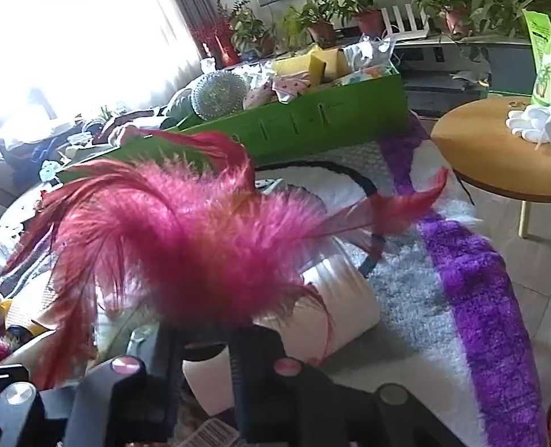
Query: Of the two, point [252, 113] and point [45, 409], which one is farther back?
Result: Point [252, 113]
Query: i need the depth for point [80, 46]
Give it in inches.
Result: 83.2 inches
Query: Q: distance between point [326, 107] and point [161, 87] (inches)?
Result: 102.2 inches
